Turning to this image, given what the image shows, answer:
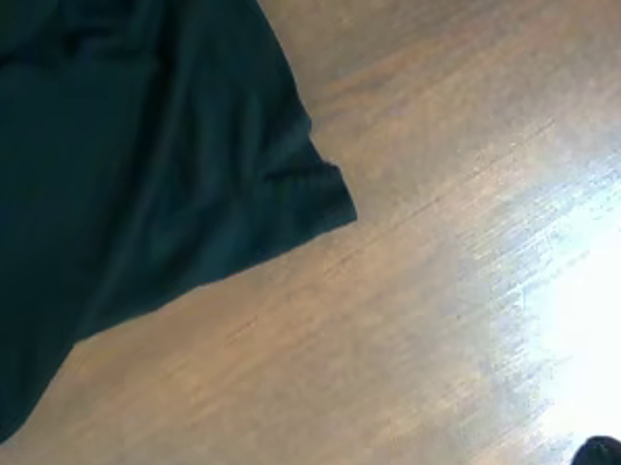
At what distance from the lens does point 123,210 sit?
1.305 feet

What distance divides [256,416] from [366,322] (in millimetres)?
90

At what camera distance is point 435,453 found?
0.43 meters

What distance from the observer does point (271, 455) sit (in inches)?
16.63

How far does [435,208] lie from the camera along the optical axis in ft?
1.34

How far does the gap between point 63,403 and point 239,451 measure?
0.377 feet

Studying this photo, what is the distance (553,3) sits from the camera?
0.40 metres

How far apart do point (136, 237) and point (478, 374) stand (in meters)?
0.22

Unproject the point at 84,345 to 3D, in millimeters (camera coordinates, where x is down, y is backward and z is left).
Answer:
(71, -410, 142)

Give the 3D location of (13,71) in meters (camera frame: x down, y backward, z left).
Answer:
(-0.096, -0.385, 0.177)

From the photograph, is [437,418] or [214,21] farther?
[437,418]

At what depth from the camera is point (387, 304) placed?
0.41 m

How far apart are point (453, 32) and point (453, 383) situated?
20.9 centimetres

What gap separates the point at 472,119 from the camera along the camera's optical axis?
15.88 inches

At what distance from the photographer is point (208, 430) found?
0.42 meters

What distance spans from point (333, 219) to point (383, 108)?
0.07 meters

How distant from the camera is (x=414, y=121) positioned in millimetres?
402

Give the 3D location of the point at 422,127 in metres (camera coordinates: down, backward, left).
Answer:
(-0.062, -0.403, -0.065)

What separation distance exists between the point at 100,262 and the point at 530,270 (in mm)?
258
